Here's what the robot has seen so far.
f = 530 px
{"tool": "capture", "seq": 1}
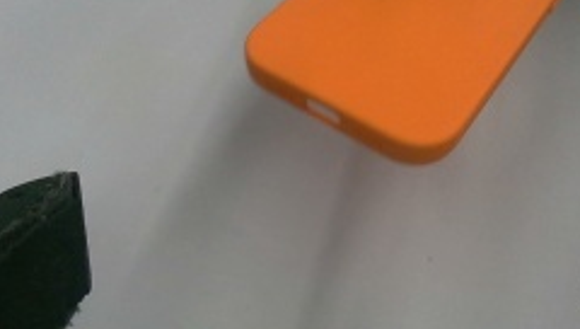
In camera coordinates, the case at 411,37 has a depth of 0.164 meters.
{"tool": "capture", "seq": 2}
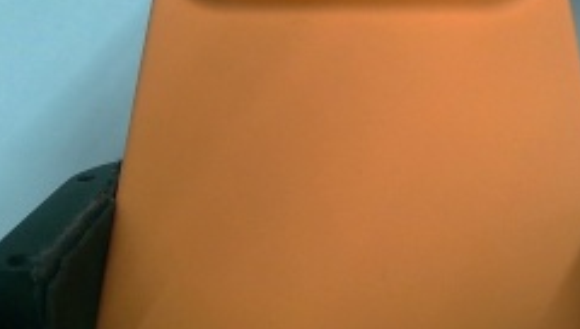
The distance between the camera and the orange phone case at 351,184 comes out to 0.074 meters.
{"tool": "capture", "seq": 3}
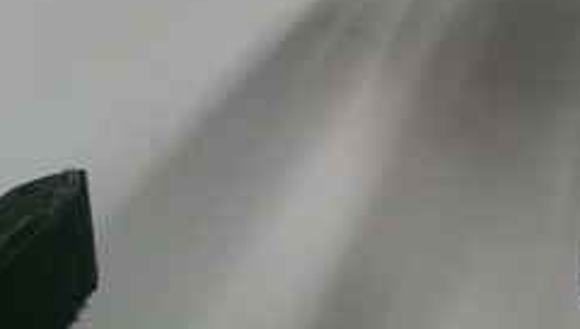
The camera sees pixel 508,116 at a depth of 0.228 meters.
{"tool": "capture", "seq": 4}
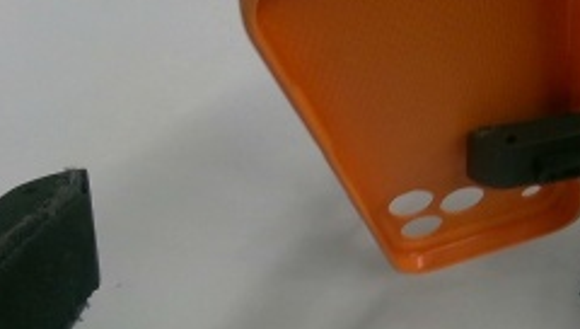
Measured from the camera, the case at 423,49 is 0.137 meters away.
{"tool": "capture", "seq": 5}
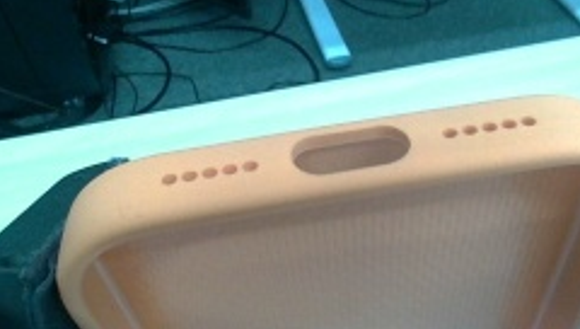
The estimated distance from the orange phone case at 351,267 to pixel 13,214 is 0.275 meters.
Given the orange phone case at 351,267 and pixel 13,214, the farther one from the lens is pixel 13,214.
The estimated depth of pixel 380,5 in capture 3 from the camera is 0.264 meters.
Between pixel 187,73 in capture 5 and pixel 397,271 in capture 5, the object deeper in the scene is pixel 187,73 in capture 5.
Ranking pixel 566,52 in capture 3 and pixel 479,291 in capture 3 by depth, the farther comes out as pixel 566,52 in capture 3.
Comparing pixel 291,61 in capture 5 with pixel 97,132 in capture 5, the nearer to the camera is pixel 97,132 in capture 5.
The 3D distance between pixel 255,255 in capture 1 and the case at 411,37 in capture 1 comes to 0.115 meters.
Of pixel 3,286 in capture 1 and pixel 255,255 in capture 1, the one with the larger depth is pixel 255,255 in capture 1.
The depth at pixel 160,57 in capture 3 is 0.235 meters.
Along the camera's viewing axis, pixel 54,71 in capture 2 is 0.191 meters out.
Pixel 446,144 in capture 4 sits 0.166 meters from the camera.
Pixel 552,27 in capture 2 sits 0.079 meters from the camera.
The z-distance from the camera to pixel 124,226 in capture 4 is 0.222 meters.
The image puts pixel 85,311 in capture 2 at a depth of 0.068 meters.
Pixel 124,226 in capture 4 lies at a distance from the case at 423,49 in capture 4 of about 0.146 meters.
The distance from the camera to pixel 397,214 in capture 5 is 0.073 meters.
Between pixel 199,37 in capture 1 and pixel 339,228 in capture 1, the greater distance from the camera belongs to pixel 199,37 in capture 1.
